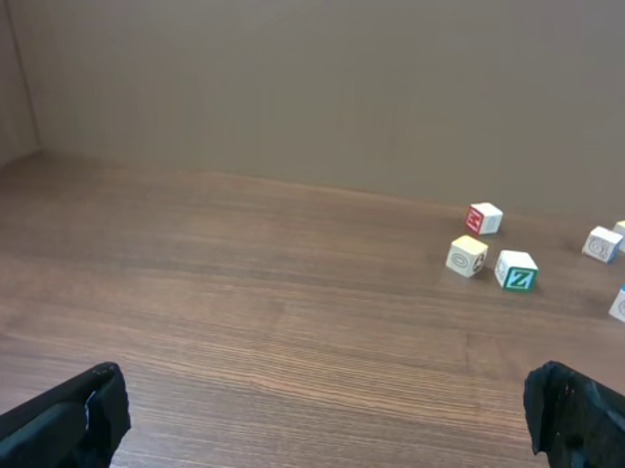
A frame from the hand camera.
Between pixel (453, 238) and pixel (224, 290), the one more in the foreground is pixel (224, 290).
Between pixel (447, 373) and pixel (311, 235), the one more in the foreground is pixel (447, 373).
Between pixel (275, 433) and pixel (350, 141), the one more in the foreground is pixel (275, 433).
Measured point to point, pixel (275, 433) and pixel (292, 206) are 13.4 in apart.
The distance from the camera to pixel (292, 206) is 22.5 in.
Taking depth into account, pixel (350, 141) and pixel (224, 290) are 11.8 in apart.
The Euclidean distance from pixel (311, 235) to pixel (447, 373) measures 9.3 in.
